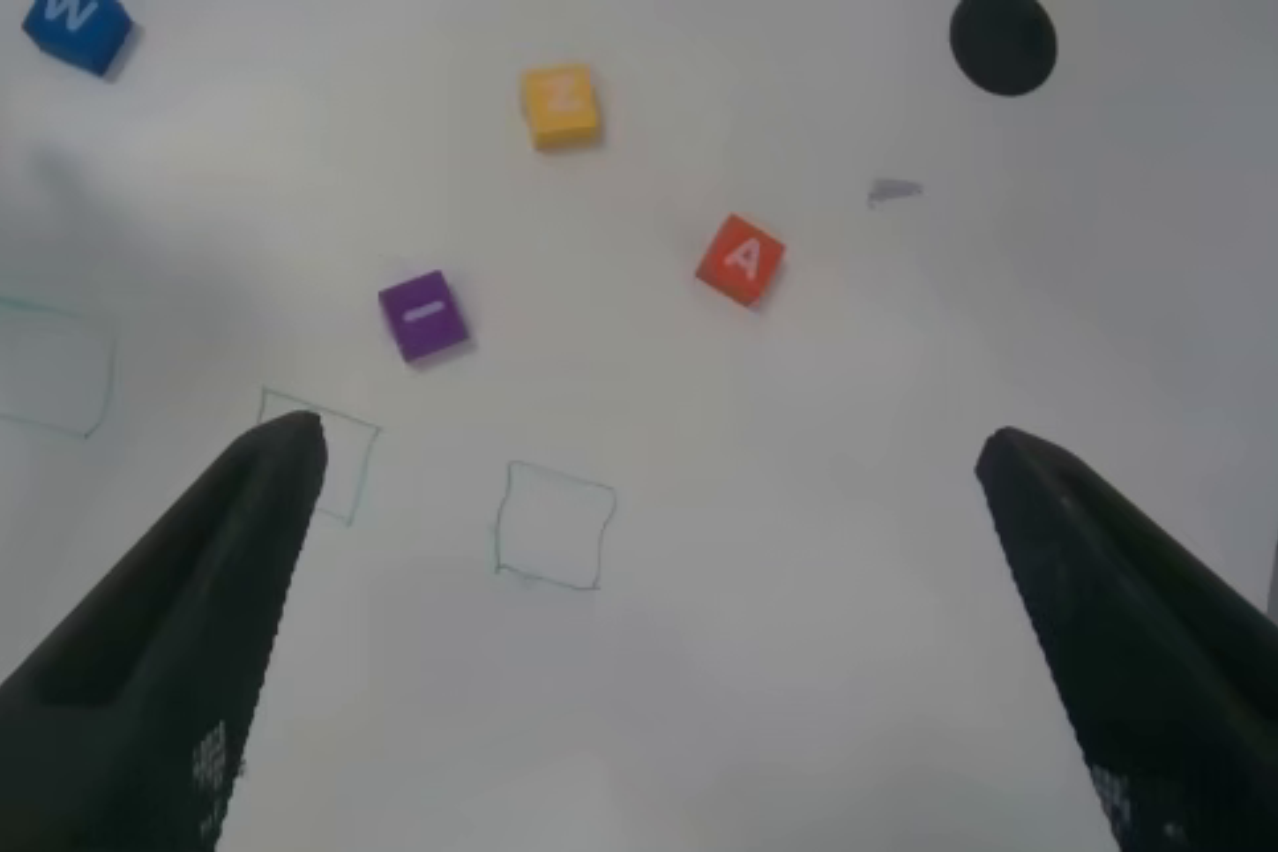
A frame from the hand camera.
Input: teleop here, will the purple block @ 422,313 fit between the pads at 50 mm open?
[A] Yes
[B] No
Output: [A] Yes
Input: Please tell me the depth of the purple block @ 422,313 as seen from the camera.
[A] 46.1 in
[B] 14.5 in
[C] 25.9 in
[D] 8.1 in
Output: [B] 14.5 in
